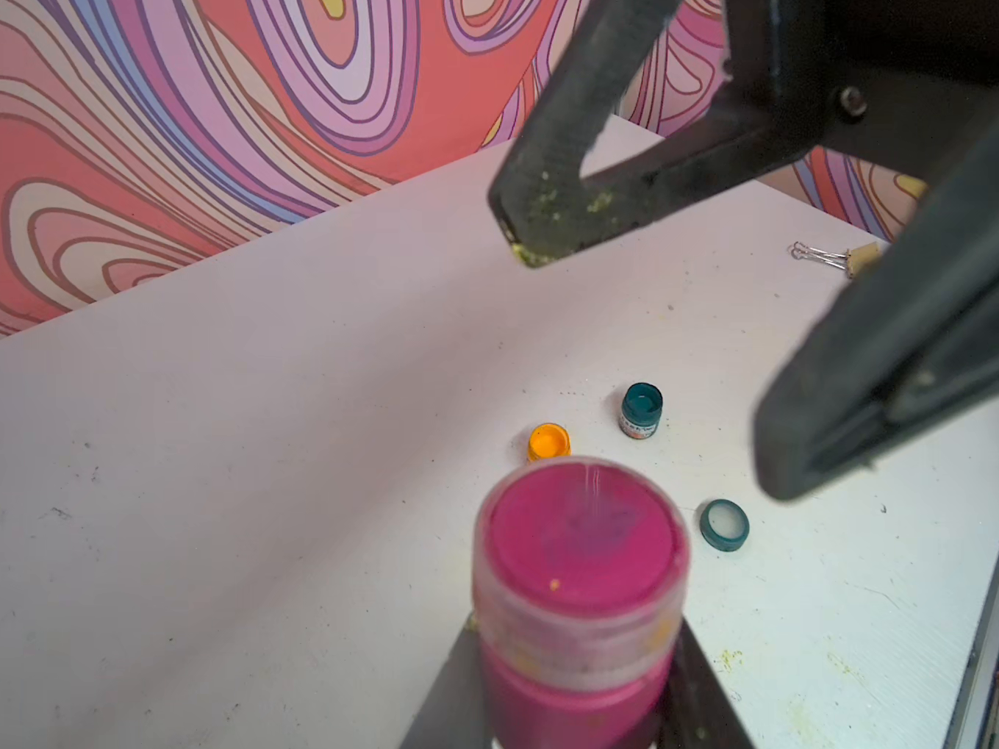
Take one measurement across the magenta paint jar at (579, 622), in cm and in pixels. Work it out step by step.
Real size ≈ 3.1 cm
Opposite edges: (475, 608), (676, 636)
Apparent size = sqrt((676 - 475)^2 + (636 - 608)^2) = 203 px
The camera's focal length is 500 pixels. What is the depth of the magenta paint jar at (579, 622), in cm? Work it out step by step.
Distance = focal length * real size / apparent size = 500 * 3.1 / 203 = 7.6 cm
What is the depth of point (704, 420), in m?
0.42
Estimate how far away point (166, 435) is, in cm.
37.8
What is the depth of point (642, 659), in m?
0.07
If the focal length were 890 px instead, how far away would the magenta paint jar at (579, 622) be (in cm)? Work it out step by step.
Distance = focal length * real size / apparent size = 890 * 3.1 / 203 = 13.6 cm
